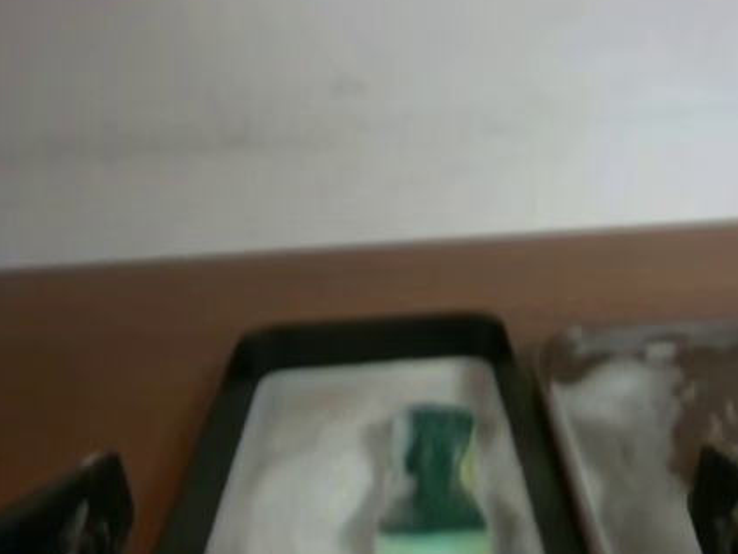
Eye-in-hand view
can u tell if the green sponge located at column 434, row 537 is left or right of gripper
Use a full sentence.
Relative to my fingers, the green sponge located at column 434, row 537 is on my right.

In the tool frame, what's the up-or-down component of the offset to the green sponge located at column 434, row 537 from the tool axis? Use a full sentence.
In the wrist view, the vertical jog that puts the tool tip in line with the green sponge located at column 434, row 537 is 15.0 centimetres down.

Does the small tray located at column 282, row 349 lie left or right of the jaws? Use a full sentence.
Compared with the jaws, the small tray located at column 282, row 349 is off to the left.

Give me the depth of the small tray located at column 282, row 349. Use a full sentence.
The small tray located at column 282, row 349 appears at a camera distance of 42.2 centimetres.

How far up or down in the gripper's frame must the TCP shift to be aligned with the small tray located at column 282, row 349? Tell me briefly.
Shift 16.1 centimetres down.

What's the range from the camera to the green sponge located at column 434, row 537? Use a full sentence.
Measured from the camera, the green sponge located at column 434, row 537 is 26.2 centimetres away.

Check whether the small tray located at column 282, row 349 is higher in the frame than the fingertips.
Yes.

